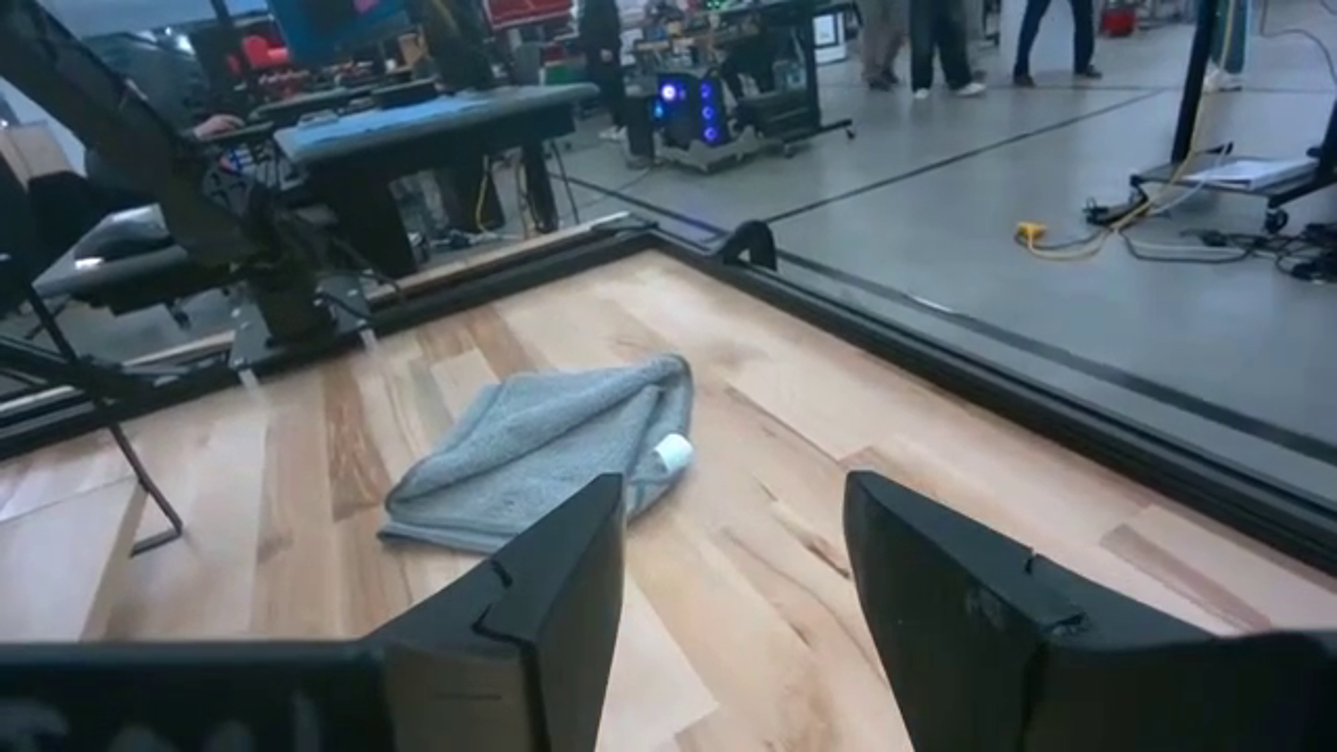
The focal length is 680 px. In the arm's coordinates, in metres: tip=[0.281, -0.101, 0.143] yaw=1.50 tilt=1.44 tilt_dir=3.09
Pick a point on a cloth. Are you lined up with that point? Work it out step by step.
Cloth: pixel (554, 429)
Going straight down, the gripper lands: below the picture
Gap right in the picture ≈ -0.100 m
Gap up in the picture ≈ 0.271 m
Picture right, in the arm's axes = (cos(yaw), sin(yaw)) = (cos(1.50), sin(1.50)) = (0.071, 0.997)
Picture up, in the arm's axes = (-sin(yaw), cos(yaw)) = (-0.997, 0.071)
Move = gap right × picture right + gap up × picture up = -0.100 × (0.071, 0.997) + 0.271 × (-0.997, 0.071) = (-0.277, -0.080) m
New position = tip + move = (0.281, -0.101) + (-0.277, -0.080) = (0.004, -0.181) m
Length of the move = √((-0.277)² + (-0.080)²) = 0.288 m
Lined up (within 0.02 m)? 0.288 ≥ 0.02, so no
